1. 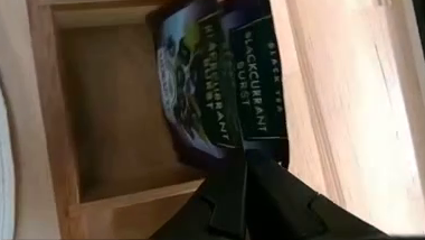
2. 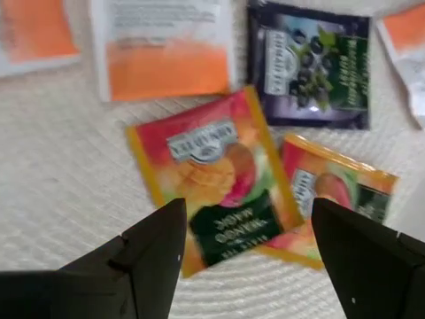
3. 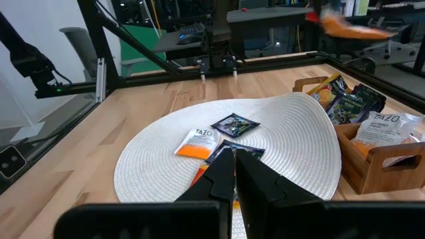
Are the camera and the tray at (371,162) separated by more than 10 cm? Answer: Yes
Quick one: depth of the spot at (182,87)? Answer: 68.3 cm
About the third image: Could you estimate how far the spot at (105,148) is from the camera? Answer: 41.9 cm
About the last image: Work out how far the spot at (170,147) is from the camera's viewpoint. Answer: 39.1 cm
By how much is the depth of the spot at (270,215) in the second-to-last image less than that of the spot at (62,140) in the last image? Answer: 32.0 cm
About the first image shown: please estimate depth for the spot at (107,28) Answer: 17.3 cm
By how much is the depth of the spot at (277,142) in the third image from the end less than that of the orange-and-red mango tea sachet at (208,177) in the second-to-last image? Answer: 2.6 cm
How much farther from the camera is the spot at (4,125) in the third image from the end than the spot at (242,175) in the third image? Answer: 8.1 cm
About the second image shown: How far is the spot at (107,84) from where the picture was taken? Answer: 13.3 cm
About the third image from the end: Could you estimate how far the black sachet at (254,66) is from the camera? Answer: 11.8 cm
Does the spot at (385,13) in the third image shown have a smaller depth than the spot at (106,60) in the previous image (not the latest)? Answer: No
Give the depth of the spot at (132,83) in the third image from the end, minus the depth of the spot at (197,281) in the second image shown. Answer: 3.5 cm
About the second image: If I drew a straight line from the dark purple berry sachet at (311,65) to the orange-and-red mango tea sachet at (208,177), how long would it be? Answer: 8.4 cm
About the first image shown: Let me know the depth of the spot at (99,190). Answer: 15.6 cm
